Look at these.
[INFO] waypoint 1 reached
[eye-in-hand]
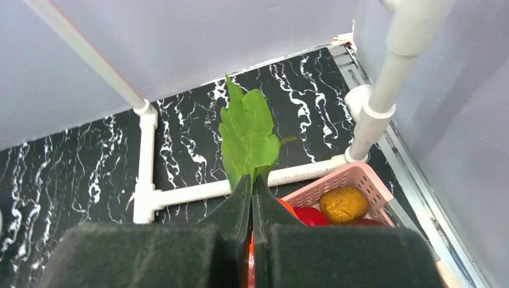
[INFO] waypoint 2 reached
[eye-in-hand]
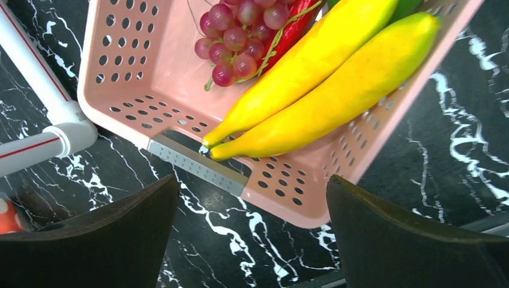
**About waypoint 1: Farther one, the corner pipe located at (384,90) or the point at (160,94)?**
The point at (160,94)

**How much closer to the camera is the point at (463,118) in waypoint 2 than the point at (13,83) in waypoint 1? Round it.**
25 cm

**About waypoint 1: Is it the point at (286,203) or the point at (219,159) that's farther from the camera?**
The point at (219,159)

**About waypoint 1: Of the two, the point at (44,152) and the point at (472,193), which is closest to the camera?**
The point at (472,193)

